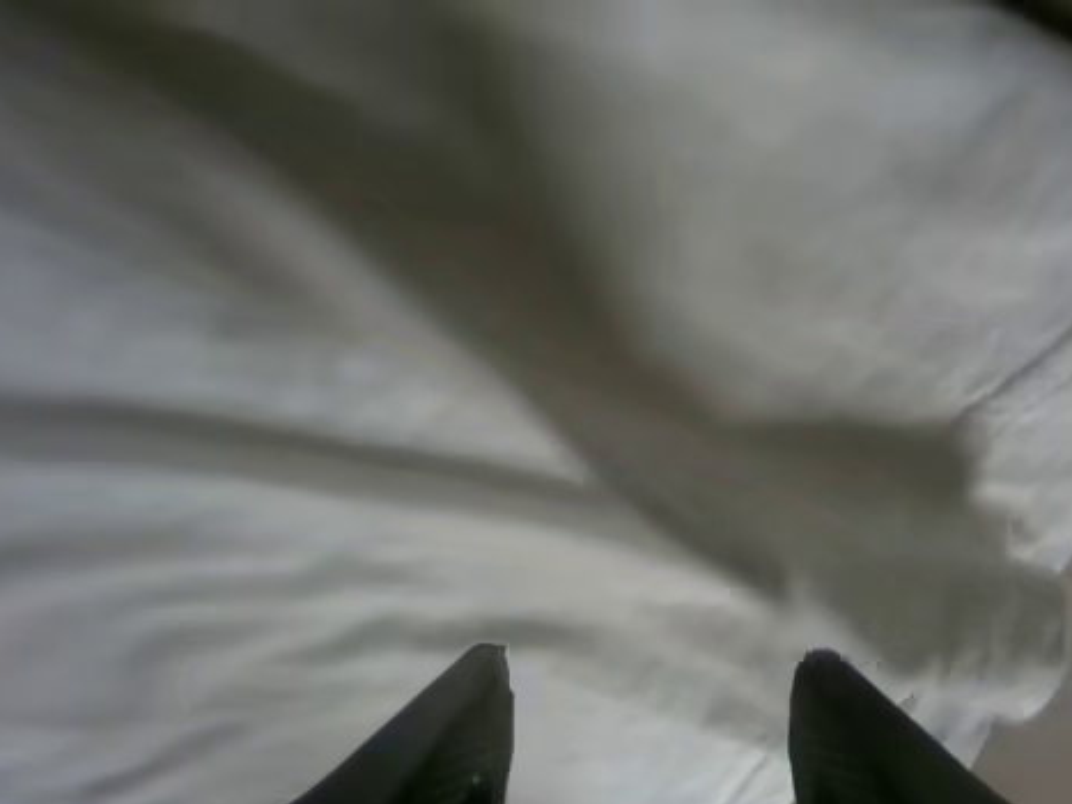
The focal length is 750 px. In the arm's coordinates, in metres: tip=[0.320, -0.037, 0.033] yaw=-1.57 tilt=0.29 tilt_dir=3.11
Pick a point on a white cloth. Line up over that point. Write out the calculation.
White cloth: pixel (914, 267)
Spot straight below the gripper: (653, 443)
Gap right in the picture ~ 0.037 m
Gap up in the picture ~ 0.034 m
Picture right, in the arm's axes = (cos(yaw), sin(yaw)) = (cos(-1.57), sin(-1.57)) = (0.001, -1.000)
Picture up, in the arm's axes = (-sin(yaw), cos(yaw)) = (1.000, 0.001)
Move = gap right * picture right + gap up * picture up = 0.037 * (0.001, -1.000) + 0.034 * (1.000, 0.001) = (0.034, -0.037) m
Goal = tip + move = (0.320, -0.037) + (0.034, -0.037) = (0.354, -0.074) m
Distance to move = sqrt(0.034**2 + (-0.037)**2) = 0.050 m
Lined up before the move (within 0.02 m)? 0.050 >= 0.02, so no
